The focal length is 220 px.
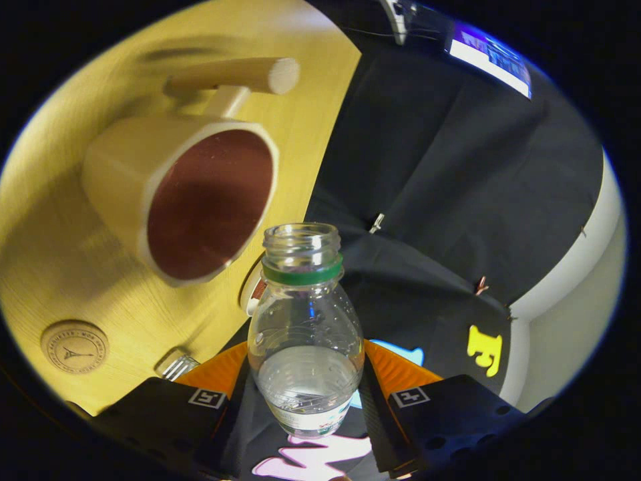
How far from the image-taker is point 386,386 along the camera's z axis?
76mm

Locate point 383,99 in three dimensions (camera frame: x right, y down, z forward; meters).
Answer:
(0.285, -0.719, 0.743)

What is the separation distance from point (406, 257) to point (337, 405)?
1.017 m

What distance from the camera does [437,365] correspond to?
1.921 feet

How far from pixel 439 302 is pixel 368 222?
1.882 ft

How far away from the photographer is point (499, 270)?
0.909 m

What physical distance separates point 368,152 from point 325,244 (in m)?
0.982

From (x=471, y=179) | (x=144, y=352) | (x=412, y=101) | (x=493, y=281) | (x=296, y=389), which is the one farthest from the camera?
(x=493, y=281)

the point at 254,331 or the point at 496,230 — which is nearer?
the point at 254,331

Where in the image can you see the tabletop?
[79, 266]

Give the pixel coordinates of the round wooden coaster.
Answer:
(75,347)

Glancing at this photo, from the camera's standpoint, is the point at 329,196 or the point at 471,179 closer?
the point at 471,179

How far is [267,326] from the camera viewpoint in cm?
9.4

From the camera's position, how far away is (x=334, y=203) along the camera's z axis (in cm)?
112.9

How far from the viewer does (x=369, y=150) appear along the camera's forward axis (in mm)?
917

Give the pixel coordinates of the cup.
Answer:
[191, 194]

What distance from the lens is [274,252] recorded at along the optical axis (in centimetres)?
8.9

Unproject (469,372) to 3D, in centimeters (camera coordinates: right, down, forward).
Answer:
(63.2, 61.5, 58.0)

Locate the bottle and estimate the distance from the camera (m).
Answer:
[306,327], 0.091 m

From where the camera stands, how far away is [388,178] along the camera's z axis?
957 millimetres

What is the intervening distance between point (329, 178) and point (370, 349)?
104.9cm
